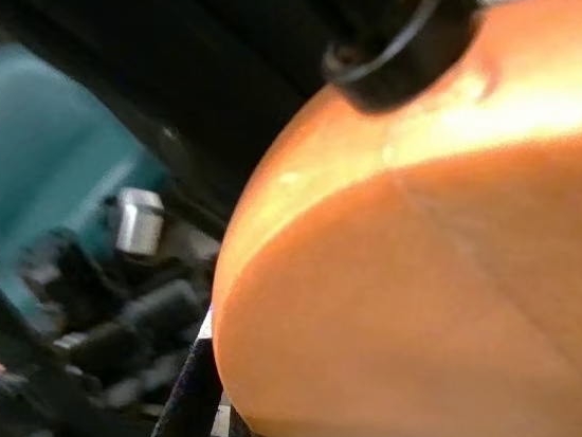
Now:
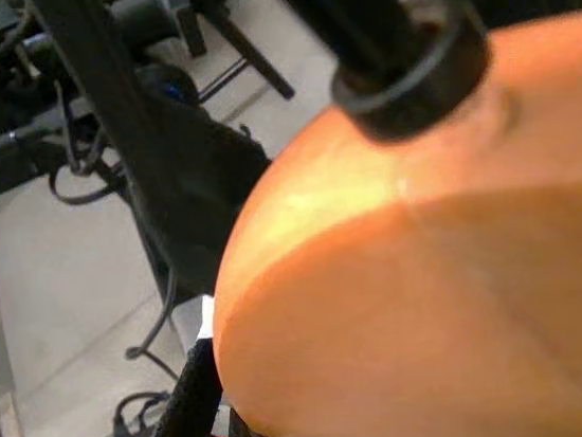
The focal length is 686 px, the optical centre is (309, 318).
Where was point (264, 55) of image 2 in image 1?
hidden
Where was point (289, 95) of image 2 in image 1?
hidden
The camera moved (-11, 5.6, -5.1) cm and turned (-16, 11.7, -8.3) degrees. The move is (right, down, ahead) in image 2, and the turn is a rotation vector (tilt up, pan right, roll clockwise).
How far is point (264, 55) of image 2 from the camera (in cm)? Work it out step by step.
Same point in image 1: hidden, so can't triangulate
Estimated depth: about 156.6 cm
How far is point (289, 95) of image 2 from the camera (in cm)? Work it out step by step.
Same point in image 1: hidden, so can't triangulate
Estimated depth: about 149.0 cm
